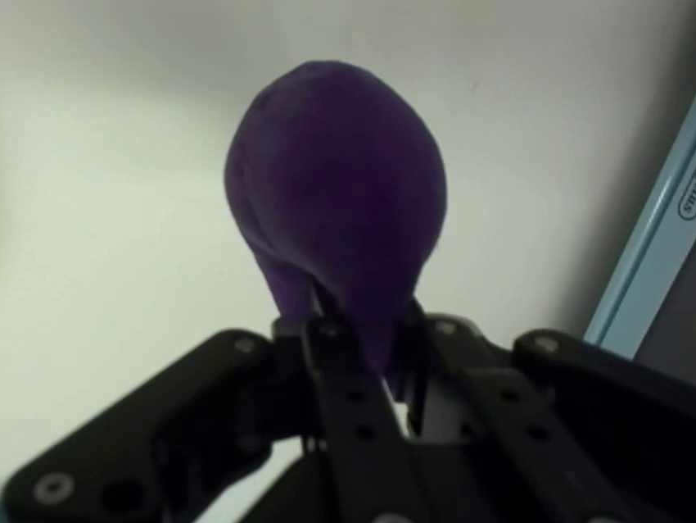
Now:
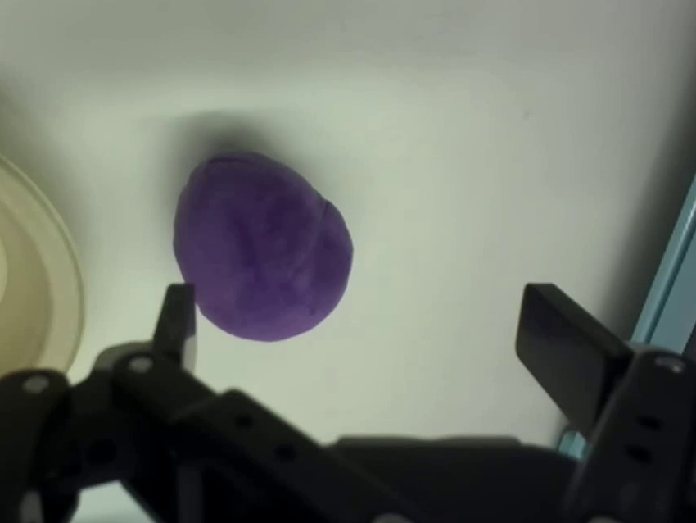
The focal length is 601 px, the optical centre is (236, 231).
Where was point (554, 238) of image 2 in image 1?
[502, 232]
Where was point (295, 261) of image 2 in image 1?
moved
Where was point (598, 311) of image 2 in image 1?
[551, 315]
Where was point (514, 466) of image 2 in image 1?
on the gripper
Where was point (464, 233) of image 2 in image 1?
hidden
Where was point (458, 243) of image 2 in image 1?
hidden
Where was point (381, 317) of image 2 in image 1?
hidden
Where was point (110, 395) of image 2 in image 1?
on the gripper
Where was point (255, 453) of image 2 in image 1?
on the gripper
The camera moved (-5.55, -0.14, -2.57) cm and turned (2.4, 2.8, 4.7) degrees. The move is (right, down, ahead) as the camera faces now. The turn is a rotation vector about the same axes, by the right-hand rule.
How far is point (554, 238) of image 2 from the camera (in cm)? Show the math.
In image 1: (502, 232)
Lens distortion: small
Without the rotation = (502, 232) rotated by (-2.4, -2.8, -4.7) degrees = (468, 237)
Shift in x = 468 - 554 = -86 px
Pixels from centre = 468 - 236 = 232 px
Depth = (focal length * move right - pixels from centre * move ahead) / shift = (601 * (-5.55) - 232 * (-2.57)) / (-86) = (-3335.55 - (-596.24)) / (-86) = -2739.31 / (-86) = 31.9 cm
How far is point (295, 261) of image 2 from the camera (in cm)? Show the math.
In image 1: it moved, so can't triangulate
Depth by eye ~ 21.3 cm
